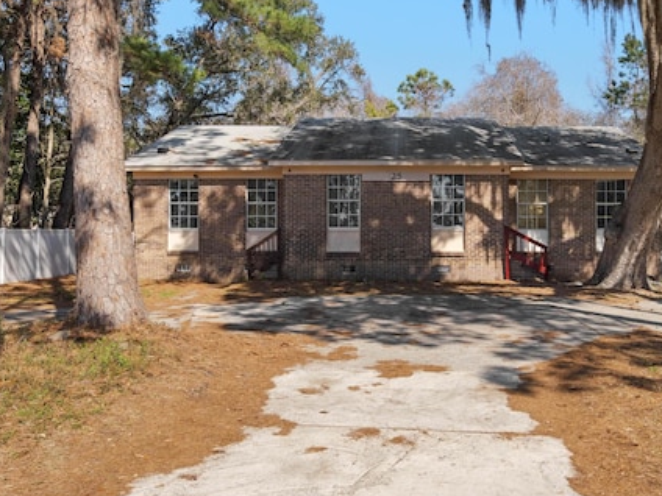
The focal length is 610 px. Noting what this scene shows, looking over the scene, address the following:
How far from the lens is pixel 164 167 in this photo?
1866 cm

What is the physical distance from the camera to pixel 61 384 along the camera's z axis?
609 cm

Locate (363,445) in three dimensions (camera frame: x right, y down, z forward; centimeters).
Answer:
(26, 152, 479)

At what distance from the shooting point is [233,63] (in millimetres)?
28143

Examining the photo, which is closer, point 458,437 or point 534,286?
point 458,437

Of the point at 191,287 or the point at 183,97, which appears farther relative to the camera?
the point at 183,97

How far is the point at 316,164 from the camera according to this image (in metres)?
16.8

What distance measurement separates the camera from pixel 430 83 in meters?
44.9

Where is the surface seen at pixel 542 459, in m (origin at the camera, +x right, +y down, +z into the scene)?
(1.54, 1.54, 4.40)

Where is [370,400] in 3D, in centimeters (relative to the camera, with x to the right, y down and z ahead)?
(40, 148, 601)

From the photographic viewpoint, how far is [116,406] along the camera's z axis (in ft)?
18.9

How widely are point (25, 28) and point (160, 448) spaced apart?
20976 millimetres

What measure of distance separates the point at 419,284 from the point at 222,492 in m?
12.2

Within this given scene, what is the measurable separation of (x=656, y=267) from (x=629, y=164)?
11.4 feet

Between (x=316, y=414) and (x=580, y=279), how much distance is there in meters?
14.4

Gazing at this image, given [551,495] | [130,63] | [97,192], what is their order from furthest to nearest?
1. [130,63]
2. [97,192]
3. [551,495]

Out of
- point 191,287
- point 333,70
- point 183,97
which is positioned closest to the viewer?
point 191,287

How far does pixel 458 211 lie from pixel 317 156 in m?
4.19

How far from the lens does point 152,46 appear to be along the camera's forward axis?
1394 cm

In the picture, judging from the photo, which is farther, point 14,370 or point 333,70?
point 333,70

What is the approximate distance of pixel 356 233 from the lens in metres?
17.2

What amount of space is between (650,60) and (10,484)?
44.9 ft

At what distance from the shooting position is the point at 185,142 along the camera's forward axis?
2074 centimetres
